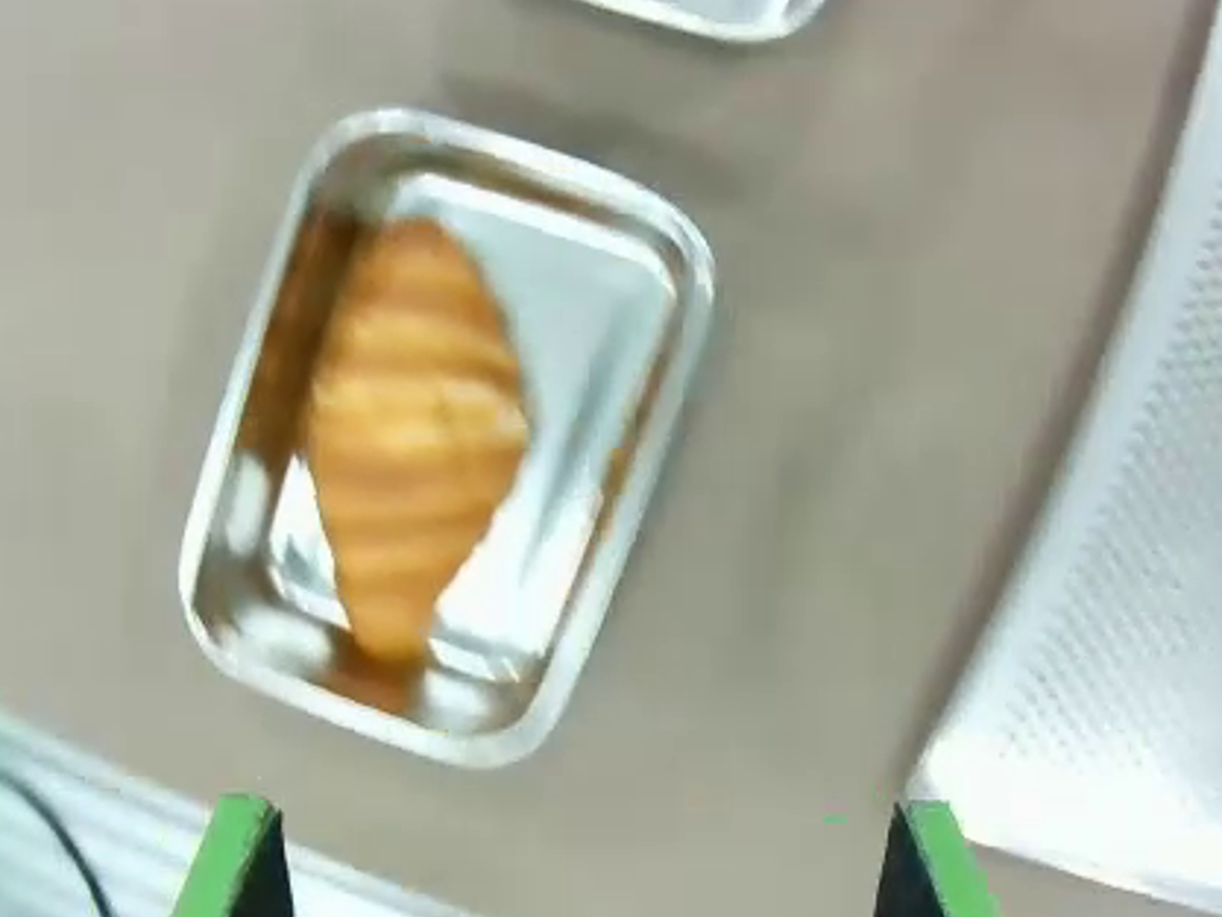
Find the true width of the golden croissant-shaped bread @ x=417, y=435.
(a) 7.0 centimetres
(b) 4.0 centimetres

a

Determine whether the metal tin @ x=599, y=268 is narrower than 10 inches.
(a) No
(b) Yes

b

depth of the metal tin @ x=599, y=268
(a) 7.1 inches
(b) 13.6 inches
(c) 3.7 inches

b

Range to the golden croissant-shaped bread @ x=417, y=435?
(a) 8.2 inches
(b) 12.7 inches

b

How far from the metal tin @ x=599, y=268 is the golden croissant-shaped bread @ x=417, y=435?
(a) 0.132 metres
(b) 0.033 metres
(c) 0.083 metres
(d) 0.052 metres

c

